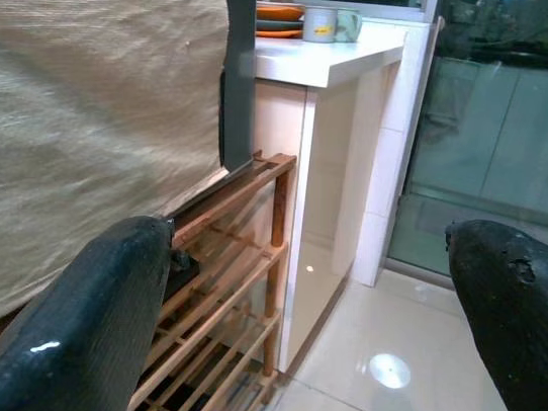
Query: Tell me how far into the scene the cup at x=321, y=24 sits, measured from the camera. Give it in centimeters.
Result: 91.5 cm
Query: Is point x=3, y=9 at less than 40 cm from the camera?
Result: yes
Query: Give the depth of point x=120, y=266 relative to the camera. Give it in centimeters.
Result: 7.1 cm
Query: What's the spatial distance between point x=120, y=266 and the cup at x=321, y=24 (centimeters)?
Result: 95.4 cm
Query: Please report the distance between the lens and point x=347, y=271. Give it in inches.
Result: 51.1 in
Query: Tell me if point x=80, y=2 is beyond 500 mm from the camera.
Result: no
